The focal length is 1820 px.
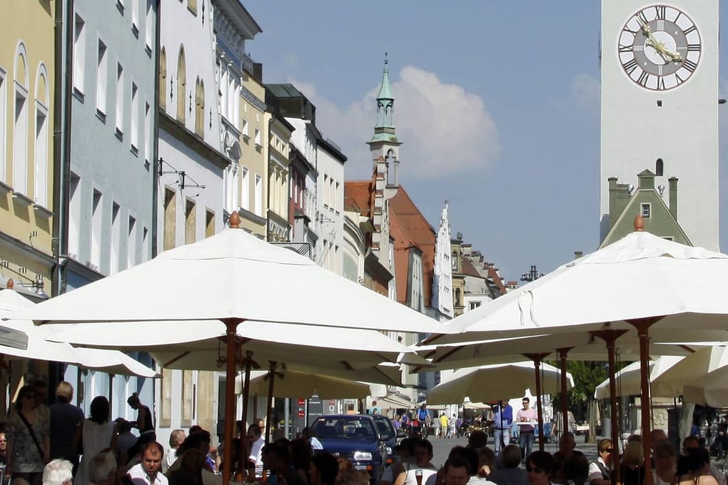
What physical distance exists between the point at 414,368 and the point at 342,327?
6478 millimetres

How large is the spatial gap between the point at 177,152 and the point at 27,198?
16.6 metres

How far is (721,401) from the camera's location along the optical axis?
2060 centimetres

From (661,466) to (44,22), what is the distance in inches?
670

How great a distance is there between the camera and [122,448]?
19.1m

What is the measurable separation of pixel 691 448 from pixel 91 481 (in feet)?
22.0

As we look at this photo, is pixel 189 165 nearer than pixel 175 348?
No

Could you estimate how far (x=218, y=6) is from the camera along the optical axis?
174 ft

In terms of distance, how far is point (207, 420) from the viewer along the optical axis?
47.0 metres

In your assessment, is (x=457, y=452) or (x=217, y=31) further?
(x=217, y=31)

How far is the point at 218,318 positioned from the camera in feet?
37.4

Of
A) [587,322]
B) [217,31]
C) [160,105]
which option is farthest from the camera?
[217,31]

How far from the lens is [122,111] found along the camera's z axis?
121 ft

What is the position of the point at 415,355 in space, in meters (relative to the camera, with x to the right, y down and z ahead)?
(0.49, 1.06, 17.14)

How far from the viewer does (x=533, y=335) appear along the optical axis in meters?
14.8

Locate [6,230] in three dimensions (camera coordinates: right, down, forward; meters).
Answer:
(-5.22, -0.18, 26.86)

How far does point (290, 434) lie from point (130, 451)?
36044 mm

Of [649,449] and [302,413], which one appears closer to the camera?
[649,449]

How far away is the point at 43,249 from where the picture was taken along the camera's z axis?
98.1ft

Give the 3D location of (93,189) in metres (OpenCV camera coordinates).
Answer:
(-5.09, -1.00, 34.53)

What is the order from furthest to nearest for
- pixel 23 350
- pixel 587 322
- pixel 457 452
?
pixel 23 350 → pixel 457 452 → pixel 587 322

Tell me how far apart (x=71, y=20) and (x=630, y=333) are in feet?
55.9

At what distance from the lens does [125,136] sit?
3741cm
